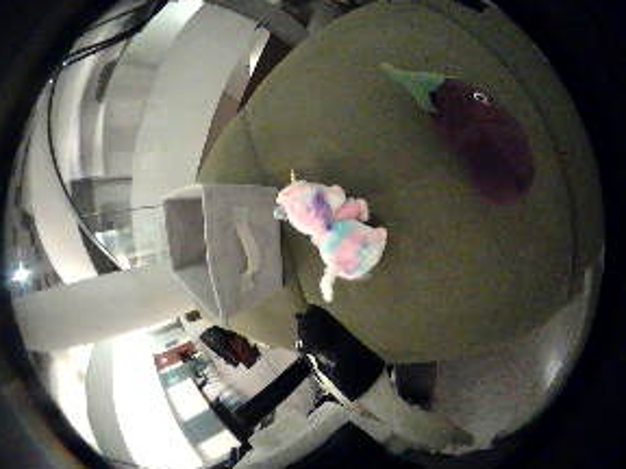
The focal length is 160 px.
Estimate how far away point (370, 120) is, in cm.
20.6
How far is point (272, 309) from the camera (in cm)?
42.1
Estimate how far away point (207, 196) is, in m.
0.209
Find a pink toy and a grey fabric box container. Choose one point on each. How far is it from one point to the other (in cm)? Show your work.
Pink toy: at (351, 246), depth ≈ 16.6 cm
Grey fabric box container: at (222, 229), depth ≈ 23.9 cm
Difference in the image plane ≈ 17.5 cm
Depth difference = 23.9 - 16.6 = 7.3 cm
Straight-line distance = sqrt(difference in the image plane^2 + depth difference^2) = sqrt(17.5^2 + 7.3^2) = 19.0 cm
